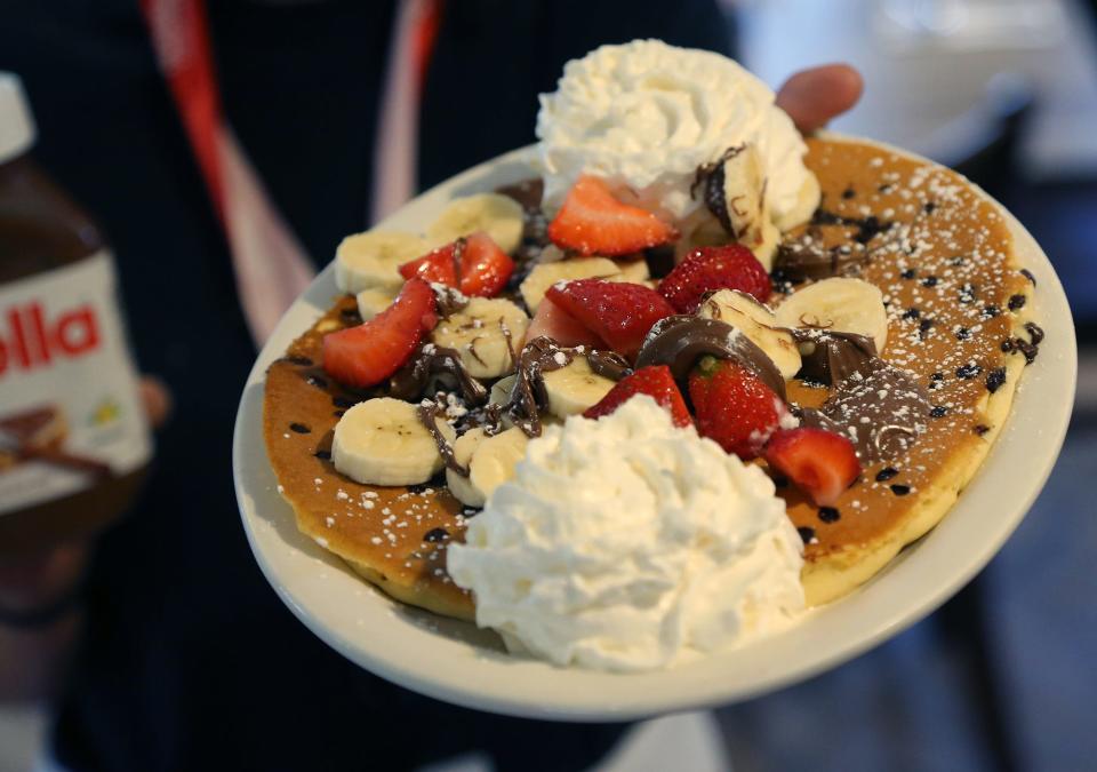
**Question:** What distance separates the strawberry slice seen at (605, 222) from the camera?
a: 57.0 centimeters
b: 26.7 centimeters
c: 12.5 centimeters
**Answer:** a

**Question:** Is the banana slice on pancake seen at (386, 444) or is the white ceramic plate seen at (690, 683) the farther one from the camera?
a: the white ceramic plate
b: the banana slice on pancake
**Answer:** b

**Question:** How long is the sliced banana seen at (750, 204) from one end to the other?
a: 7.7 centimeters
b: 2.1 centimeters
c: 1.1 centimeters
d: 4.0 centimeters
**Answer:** d

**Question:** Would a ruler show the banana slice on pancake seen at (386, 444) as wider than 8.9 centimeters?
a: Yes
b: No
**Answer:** b

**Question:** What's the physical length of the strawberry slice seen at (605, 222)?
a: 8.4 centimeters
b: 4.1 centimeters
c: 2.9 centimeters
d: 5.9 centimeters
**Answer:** b

